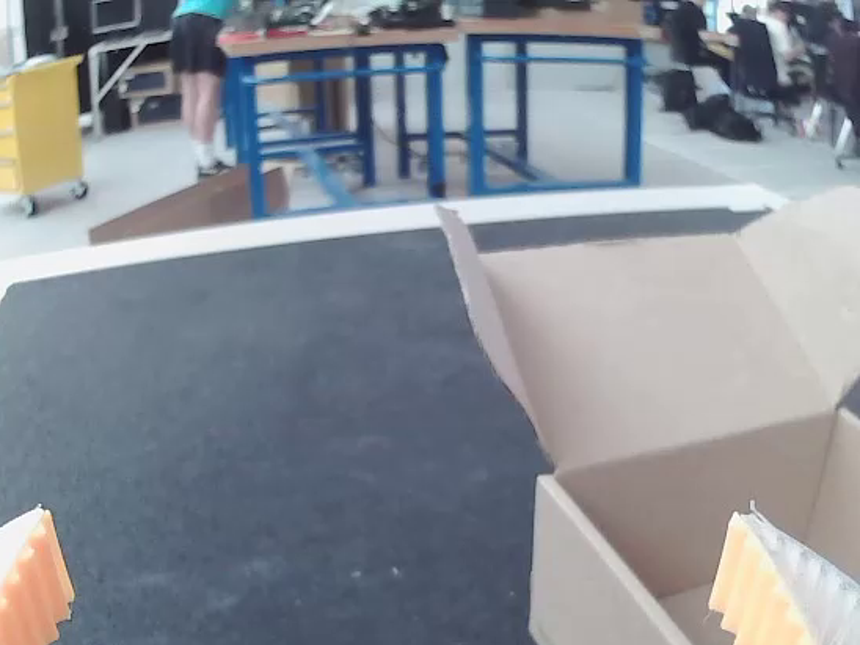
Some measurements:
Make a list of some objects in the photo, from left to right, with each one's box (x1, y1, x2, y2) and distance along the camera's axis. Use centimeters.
brown cardboard sheet: [89, 166, 289, 245]; 308.6 cm
blue workbench: [224, 28, 458, 218]; 296.0 cm
blue workbench: [460, 11, 643, 196]; 294.2 cm
black backpack: [661, 69, 697, 113]; 645.0 cm
black backpack: [683, 94, 761, 143]; 572.2 cm
black office chair: [733, 19, 796, 130]; 568.2 cm

